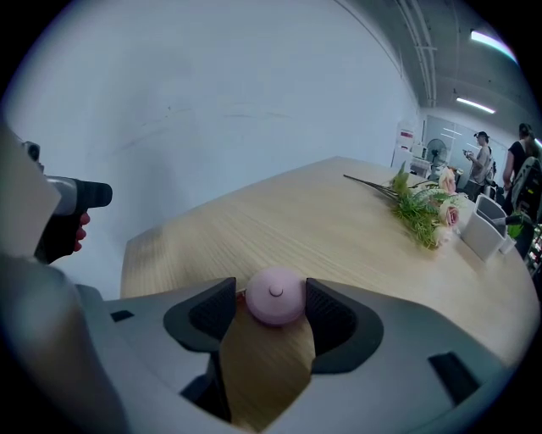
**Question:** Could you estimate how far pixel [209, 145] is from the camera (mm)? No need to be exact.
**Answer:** 419

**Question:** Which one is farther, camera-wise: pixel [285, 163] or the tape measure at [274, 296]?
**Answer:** pixel [285, 163]

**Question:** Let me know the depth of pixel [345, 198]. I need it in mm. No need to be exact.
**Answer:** 250

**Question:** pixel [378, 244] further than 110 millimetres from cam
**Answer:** yes

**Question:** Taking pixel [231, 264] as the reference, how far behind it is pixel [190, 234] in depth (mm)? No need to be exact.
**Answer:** 50

